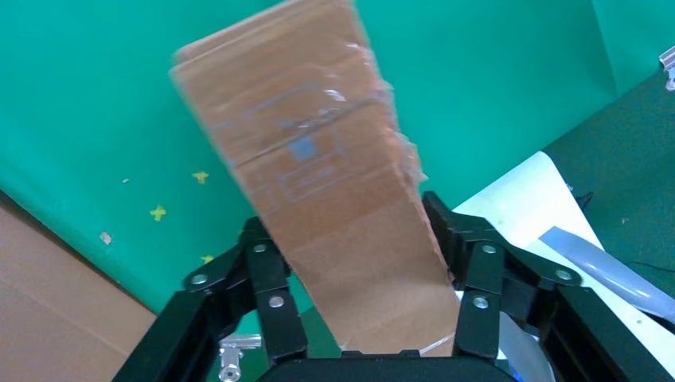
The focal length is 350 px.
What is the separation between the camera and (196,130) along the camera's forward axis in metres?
0.30
